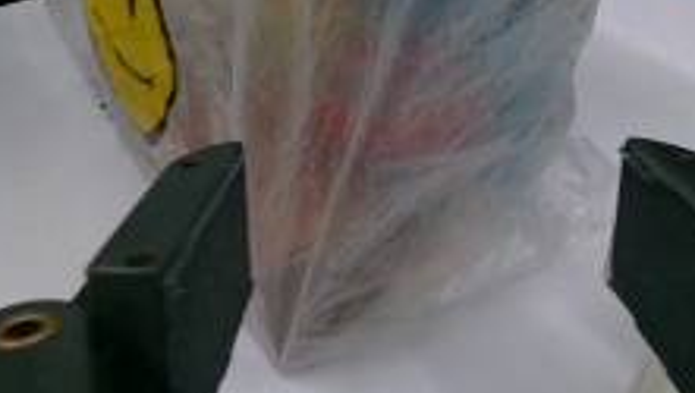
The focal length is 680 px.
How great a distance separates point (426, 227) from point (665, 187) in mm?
135

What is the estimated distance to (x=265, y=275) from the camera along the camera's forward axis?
0.702 ft

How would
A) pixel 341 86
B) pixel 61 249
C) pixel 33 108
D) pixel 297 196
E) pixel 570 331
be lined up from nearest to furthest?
pixel 341 86, pixel 297 196, pixel 570 331, pixel 61 249, pixel 33 108

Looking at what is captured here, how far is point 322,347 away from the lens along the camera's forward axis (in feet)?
0.79

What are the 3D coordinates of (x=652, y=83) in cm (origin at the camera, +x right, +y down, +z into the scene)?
(16.7, -6.2, 36.3)

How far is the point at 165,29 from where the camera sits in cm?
23.9

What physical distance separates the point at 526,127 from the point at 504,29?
43 mm

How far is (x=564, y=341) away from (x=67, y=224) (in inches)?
8.62

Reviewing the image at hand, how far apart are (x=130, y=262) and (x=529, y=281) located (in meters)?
0.22

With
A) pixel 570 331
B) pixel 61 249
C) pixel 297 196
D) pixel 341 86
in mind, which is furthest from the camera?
pixel 61 249

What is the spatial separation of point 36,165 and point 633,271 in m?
0.32

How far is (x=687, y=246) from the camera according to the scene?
82 millimetres

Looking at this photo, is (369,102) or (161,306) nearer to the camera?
(161,306)

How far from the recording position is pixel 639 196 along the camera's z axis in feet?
0.30

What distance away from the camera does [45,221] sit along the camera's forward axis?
31.8 cm

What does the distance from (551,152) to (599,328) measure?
7.2 centimetres

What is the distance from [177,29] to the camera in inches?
9.06

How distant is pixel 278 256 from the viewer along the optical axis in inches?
8.18

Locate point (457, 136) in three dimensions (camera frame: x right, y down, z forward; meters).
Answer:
(0.032, -0.017, 0.195)

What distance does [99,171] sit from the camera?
1.120 feet

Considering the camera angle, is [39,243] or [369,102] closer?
[369,102]

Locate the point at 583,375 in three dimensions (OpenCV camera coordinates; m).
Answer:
(0.083, 0.062, 0.240)

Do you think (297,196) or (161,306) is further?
(297,196)
